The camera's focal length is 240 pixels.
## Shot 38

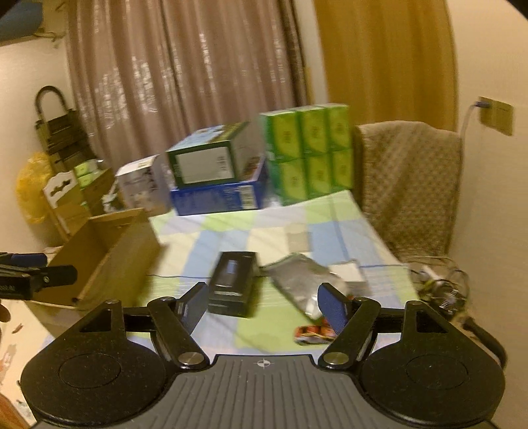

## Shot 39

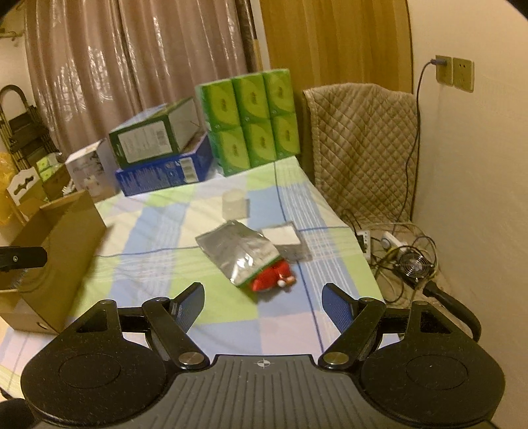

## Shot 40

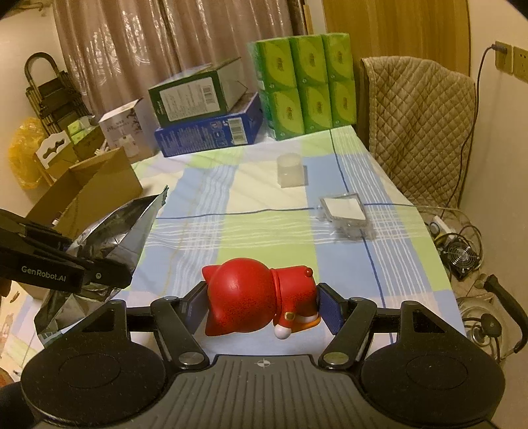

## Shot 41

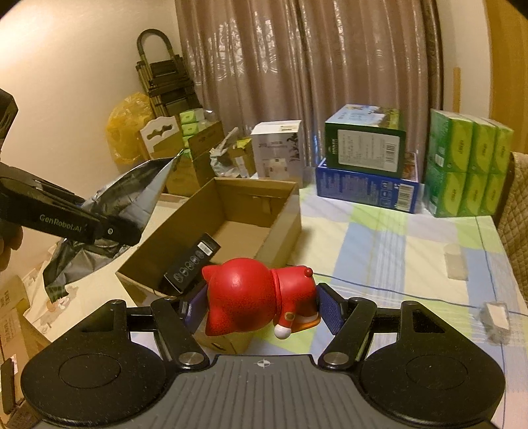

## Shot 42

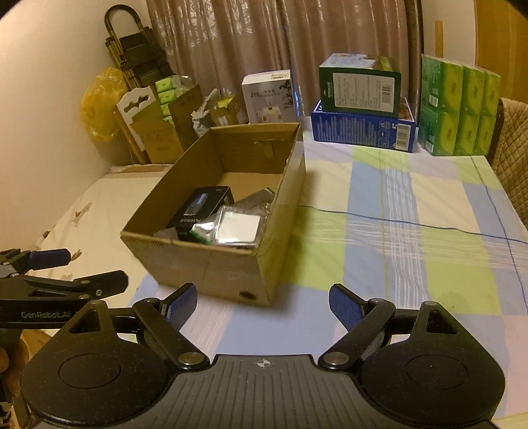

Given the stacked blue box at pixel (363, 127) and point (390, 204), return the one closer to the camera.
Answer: point (390, 204)
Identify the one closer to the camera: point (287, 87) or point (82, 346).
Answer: point (82, 346)
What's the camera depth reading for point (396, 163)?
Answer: around 52.7cm
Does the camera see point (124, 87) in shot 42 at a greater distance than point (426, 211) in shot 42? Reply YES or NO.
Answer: YES
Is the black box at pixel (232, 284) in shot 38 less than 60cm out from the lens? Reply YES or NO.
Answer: YES
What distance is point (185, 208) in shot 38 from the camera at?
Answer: around 74.8cm
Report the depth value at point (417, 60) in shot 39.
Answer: around 56.4cm
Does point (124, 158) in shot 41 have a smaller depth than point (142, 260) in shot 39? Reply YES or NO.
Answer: NO
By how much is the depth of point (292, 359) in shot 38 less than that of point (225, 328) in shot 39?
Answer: 26.4cm
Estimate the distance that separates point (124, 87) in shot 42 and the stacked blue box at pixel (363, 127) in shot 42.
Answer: around 146.7cm
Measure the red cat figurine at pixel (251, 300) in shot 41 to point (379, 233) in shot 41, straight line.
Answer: around 49.6cm
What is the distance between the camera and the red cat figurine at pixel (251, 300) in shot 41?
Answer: around 11.3cm
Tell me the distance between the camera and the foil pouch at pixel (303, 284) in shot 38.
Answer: around 39.6cm
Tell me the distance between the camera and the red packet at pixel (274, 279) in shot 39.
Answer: around 34.8cm
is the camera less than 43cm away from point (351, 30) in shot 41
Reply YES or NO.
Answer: NO
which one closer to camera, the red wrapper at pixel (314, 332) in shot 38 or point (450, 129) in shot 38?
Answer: the red wrapper at pixel (314, 332) in shot 38
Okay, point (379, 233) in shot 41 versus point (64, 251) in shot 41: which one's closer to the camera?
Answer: point (64, 251) in shot 41
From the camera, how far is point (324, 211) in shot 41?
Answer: around 62.1cm
